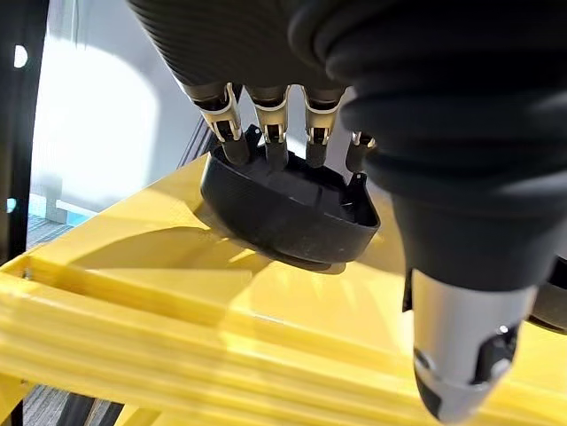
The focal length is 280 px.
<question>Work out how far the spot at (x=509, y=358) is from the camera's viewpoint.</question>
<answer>6.5 cm</answer>
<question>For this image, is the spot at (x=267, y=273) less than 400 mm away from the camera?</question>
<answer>yep</answer>
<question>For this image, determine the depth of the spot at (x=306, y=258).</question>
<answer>18.3 cm</answer>
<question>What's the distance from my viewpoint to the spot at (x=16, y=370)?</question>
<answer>10.4 cm</answer>
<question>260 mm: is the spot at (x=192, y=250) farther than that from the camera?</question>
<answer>nope</answer>
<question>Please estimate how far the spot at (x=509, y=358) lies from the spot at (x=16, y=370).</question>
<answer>16.3 cm</answer>
